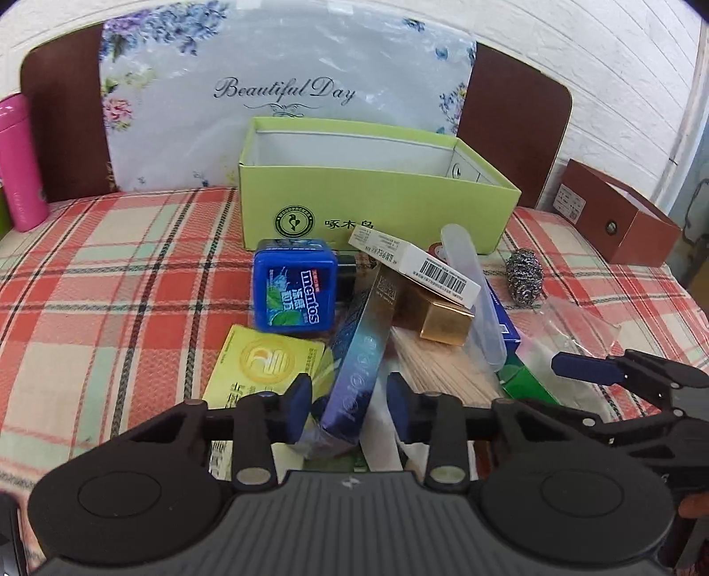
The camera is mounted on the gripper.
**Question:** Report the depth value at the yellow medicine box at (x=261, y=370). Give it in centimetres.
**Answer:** 19.5 centimetres.

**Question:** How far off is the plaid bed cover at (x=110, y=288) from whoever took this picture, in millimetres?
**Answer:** 238 millimetres.

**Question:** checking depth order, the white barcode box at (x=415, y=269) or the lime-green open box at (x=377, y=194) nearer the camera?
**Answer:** The white barcode box.

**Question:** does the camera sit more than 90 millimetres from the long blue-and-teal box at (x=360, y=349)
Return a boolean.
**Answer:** True

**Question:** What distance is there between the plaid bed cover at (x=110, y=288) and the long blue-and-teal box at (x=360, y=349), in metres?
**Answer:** 0.232 metres.

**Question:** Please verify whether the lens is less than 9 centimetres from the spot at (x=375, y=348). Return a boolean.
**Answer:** False

